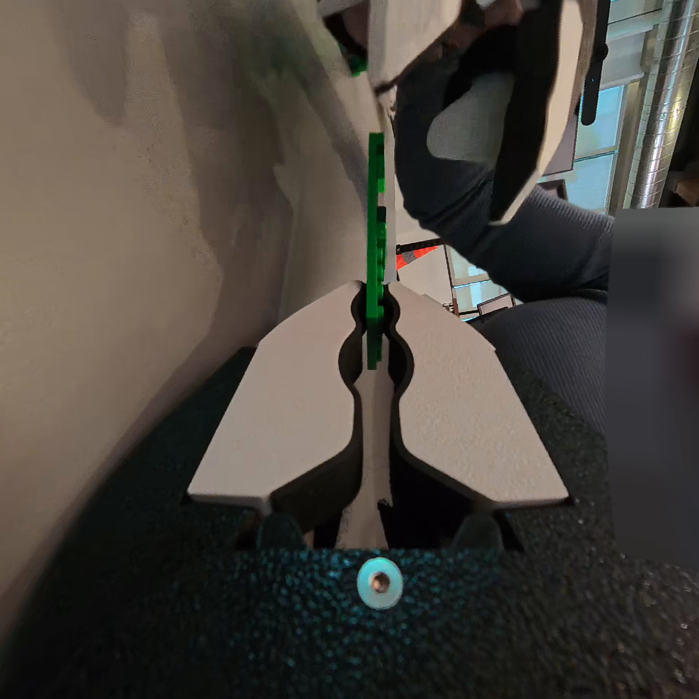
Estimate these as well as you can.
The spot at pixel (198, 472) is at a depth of 0.071 m.
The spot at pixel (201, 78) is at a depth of 0.121 m.
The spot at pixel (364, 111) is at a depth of 0.452 m.
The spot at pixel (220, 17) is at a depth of 0.137 m.
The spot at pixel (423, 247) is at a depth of 2.263 m.
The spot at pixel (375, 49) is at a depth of 0.089 m.
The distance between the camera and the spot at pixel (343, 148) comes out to 0.310 m.
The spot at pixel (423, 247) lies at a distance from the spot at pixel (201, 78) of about 2.264 m.
